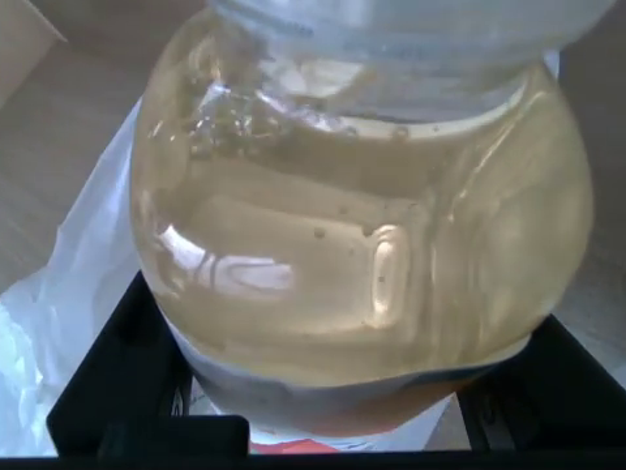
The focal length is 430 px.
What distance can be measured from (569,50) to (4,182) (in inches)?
19.05

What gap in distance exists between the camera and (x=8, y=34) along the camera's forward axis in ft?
1.38

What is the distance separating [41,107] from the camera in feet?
1.41

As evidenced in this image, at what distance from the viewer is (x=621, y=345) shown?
209mm

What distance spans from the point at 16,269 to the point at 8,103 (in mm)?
232

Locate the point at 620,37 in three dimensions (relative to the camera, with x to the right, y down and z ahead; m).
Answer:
(0.193, -0.125, 0.288)

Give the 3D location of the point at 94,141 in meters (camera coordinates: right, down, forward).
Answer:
(-0.204, -0.087, 0.379)

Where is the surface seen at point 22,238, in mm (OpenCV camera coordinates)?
(-252, 3, 346)

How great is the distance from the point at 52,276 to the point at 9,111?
33.4cm

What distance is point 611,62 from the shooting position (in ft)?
0.92

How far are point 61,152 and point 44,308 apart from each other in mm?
228

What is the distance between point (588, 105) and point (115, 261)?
297 mm

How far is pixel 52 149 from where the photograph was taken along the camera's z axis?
0.39 meters

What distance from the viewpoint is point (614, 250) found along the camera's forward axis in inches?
9.03

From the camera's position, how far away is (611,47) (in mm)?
286

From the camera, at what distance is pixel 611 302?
21.9 cm

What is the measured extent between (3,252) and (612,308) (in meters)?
0.43

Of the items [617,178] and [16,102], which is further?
[16,102]

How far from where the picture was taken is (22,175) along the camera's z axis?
1.264 feet
